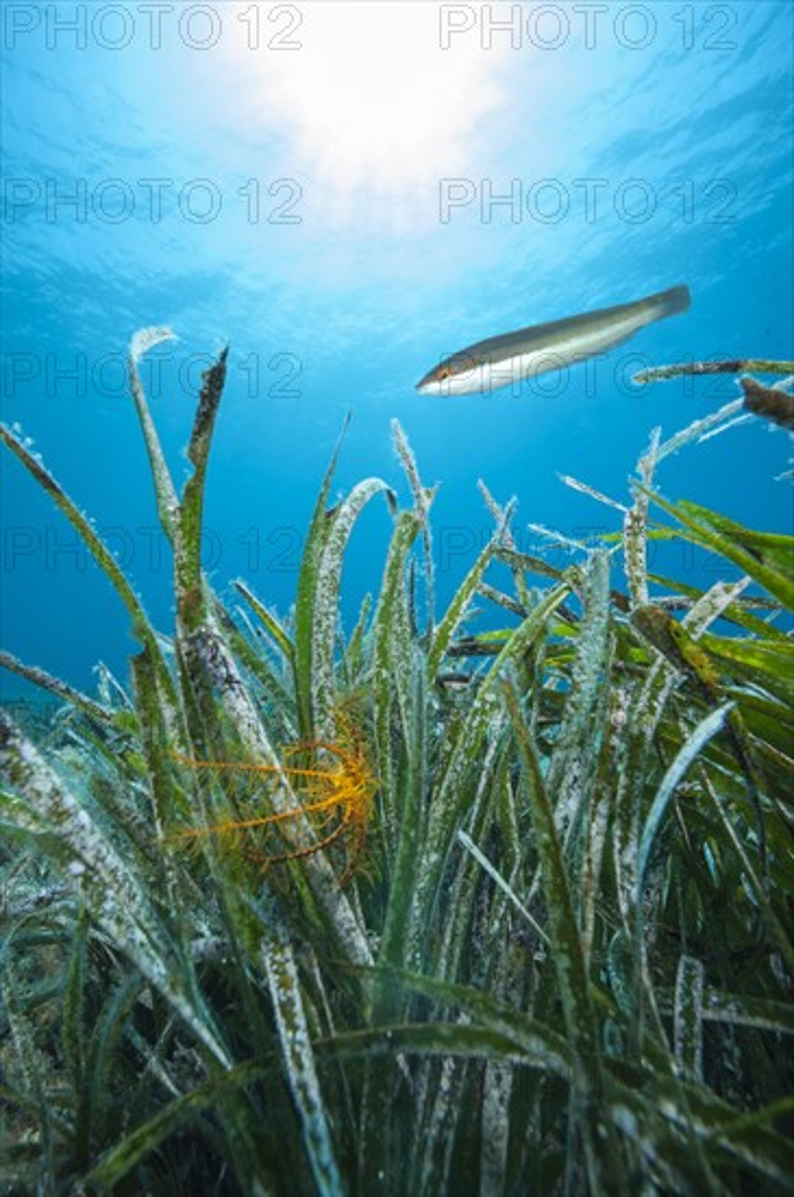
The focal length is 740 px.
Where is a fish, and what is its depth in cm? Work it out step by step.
Location: (549, 344)
Endpoints: (416, 388), (690, 299)
Span in the image = √((690 − 416)² + (388 − 299)²) = 288 px
True span ≈ 16.0 cm
Depth = focal length × true span / span in the image = 740 × 16.0 / 288 = 41.1 cm
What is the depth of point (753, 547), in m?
0.169
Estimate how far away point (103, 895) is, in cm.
13.1
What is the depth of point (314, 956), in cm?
14.4
